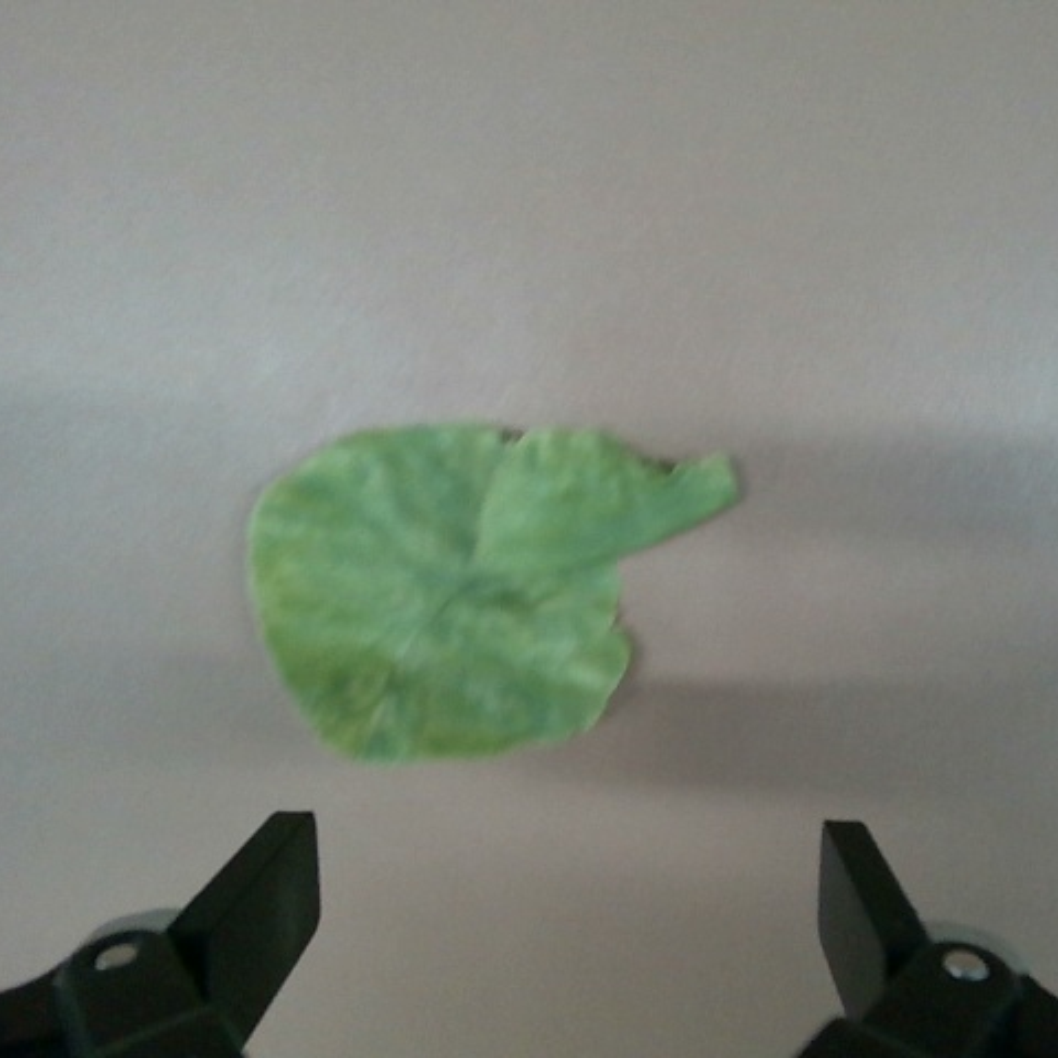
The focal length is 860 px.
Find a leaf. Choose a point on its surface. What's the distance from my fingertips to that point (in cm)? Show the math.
Where the fingertips would meet: at (570, 861), depth ≈ 16.4 cm
Leaf: at (433, 563), depth ≈ 26.1 cm
Forward = object depth - fingertip depth = 26.1 - 16.4 = 9.7 cm
Right of the fingertips ≈ -4.8 cm
Down from the fingertips ≈ -5.5 cm
Distance = √(forward² + right² + down²) = √(9.7² + (-4.8)² + (-5.5)²) = 12.1 cm
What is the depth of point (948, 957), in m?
0.109
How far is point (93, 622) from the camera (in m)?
0.265
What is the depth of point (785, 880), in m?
0.278
